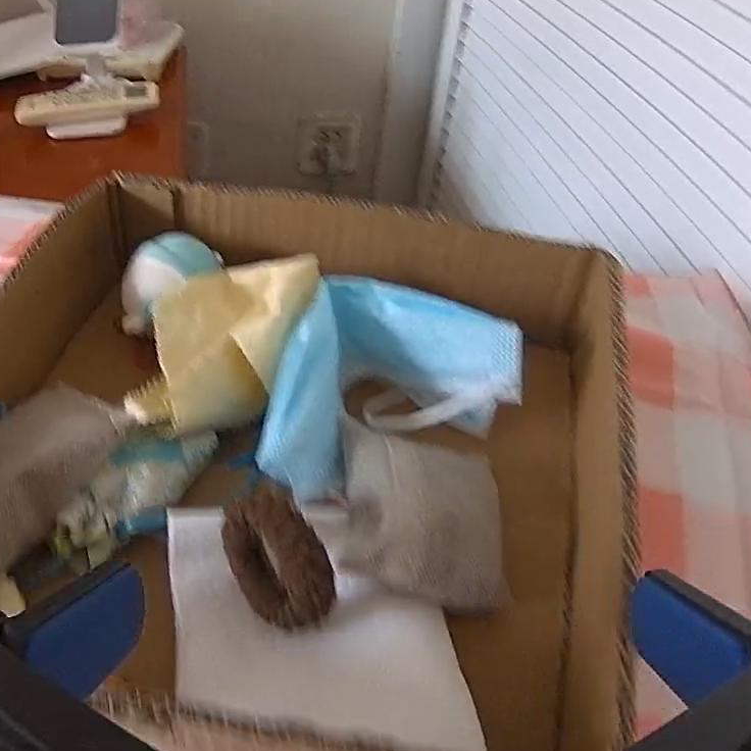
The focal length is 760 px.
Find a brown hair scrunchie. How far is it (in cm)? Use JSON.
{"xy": [277, 554], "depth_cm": 23.4}
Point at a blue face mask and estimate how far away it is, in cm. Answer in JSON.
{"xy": [447, 356], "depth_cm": 31.0}
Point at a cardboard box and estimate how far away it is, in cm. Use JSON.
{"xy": [549, 665], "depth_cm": 25.2}
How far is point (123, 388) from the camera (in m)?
0.329
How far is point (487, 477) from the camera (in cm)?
28.7
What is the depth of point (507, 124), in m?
0.776
